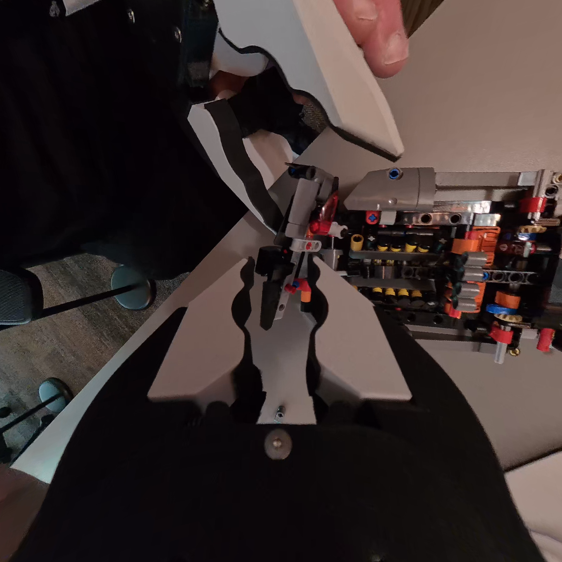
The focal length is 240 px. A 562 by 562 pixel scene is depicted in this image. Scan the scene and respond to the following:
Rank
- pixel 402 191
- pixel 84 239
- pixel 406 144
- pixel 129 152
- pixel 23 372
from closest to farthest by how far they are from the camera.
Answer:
pixel 402 191, pixel 406 144, pixel 129 152, pixel 84 239, pixel 23 372

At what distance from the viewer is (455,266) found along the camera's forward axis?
0.134m

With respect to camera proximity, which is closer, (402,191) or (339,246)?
(402,191)

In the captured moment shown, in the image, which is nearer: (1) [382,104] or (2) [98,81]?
(1) [382,104]

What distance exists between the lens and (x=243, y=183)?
0.149 m

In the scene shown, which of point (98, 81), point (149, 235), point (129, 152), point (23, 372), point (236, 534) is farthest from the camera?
point (23, 372)

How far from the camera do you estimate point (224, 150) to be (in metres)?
0.144

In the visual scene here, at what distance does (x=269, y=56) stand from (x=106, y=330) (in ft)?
5.061

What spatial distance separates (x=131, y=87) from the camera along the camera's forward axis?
0.219 metres

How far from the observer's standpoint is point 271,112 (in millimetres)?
164

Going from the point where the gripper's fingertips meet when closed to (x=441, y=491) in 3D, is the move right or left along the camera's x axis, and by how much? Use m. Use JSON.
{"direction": "right", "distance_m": 0.029}

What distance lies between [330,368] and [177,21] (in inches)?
6.48

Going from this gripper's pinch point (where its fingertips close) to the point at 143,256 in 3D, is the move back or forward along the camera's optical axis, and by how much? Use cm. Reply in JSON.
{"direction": "forward", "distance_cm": 20.9}

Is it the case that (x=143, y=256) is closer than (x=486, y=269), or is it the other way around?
(x=486, y=269)

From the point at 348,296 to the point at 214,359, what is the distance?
0.058m

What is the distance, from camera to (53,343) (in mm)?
1382

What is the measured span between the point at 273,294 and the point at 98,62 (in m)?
0.240

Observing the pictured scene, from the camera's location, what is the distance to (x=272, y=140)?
16.9 centimetres

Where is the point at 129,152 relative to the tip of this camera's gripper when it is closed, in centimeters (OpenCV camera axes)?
(-15.7, -11.7, 9.0)

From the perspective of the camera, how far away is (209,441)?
0.050 m

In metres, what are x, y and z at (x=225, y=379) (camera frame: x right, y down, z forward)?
(-0.016, 0.028, 0.067)

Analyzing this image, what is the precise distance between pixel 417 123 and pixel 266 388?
0.248 meters

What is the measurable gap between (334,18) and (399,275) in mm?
125

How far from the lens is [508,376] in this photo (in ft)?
0.588

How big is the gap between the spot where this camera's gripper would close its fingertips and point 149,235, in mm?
263

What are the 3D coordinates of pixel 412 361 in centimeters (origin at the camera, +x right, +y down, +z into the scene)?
(4.0, 2.5, 7.2)

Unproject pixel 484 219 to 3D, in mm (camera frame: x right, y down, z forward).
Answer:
(119, -36, 138)
